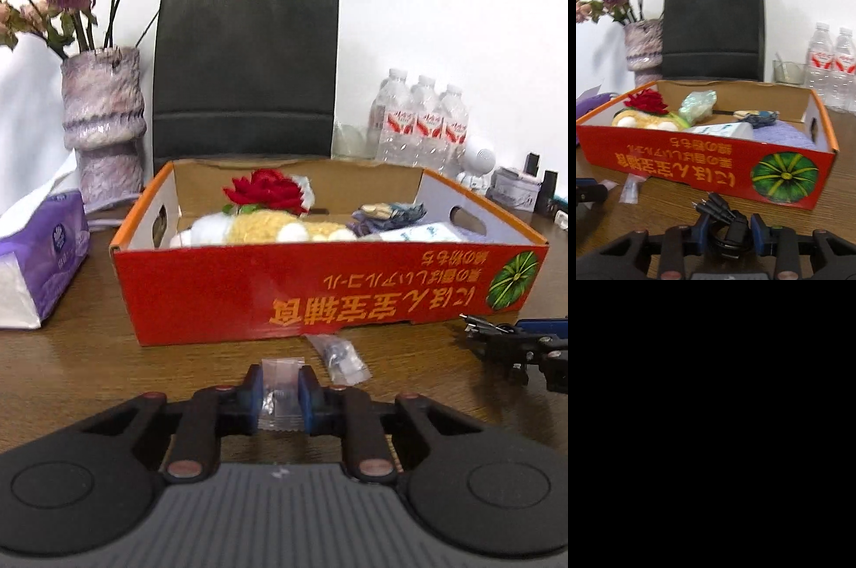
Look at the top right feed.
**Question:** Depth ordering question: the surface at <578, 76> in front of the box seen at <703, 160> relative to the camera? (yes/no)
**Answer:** no

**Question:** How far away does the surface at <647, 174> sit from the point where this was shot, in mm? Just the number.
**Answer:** 228

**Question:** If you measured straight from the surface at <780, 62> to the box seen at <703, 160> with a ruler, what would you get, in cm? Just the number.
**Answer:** 41.6

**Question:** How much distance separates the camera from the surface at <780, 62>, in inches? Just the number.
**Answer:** 19.0

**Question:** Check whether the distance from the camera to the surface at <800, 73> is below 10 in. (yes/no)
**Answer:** no

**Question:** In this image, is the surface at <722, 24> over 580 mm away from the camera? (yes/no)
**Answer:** no

